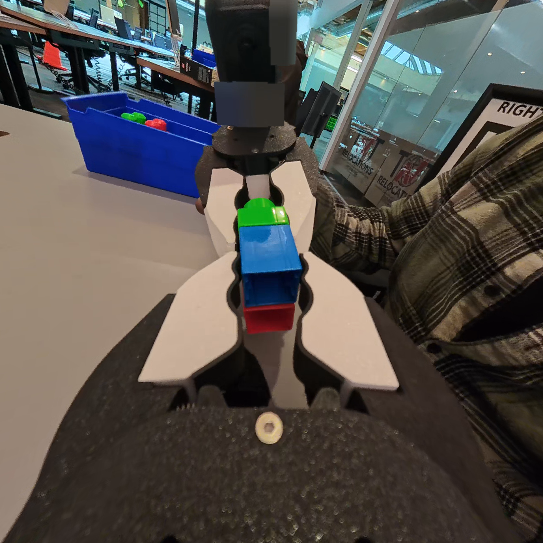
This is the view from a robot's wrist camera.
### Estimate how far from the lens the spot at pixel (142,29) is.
14.8 feet.

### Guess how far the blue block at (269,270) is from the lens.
0.4 feet.

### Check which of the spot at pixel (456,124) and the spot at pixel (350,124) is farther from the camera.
The spot at pixel (350,124).

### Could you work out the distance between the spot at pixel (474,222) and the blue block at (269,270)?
1.0 feet.

